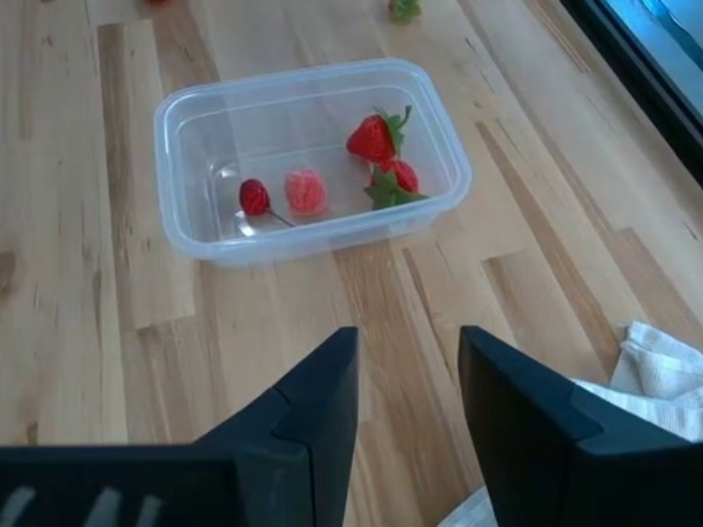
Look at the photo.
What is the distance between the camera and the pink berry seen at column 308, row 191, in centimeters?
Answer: 31.1 cm
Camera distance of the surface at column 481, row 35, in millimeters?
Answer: 415 mm
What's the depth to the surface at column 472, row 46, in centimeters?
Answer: 40.7 cm
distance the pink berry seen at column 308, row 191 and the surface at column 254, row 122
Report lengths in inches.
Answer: 2.6 in
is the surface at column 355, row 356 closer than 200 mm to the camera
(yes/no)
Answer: Yes
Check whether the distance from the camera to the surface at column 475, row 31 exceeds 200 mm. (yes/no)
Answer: Yes
